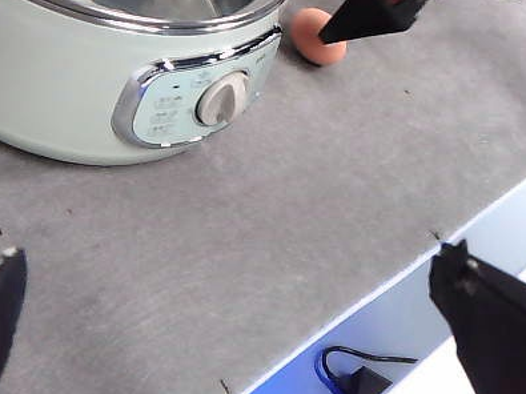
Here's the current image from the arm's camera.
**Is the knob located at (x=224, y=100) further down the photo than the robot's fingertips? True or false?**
False.

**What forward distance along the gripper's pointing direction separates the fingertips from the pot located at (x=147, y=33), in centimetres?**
18 cm along the approach axis.

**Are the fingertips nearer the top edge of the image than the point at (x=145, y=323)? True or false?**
True.

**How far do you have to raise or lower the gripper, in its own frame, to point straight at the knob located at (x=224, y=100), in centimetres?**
It's 3 cm down.

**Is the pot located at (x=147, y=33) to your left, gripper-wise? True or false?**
True.

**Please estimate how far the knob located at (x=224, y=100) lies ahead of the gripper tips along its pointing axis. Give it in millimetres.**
Still 227 mm.

